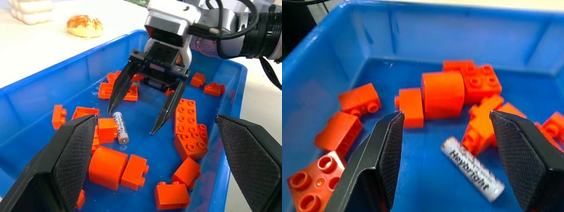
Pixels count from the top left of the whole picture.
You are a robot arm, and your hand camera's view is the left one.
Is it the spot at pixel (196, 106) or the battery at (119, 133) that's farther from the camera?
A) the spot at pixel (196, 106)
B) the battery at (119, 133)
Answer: A)
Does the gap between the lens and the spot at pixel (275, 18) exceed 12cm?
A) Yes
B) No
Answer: A)
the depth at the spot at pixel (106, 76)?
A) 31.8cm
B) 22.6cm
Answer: A)
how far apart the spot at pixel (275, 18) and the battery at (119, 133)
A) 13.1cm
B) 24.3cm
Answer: B)
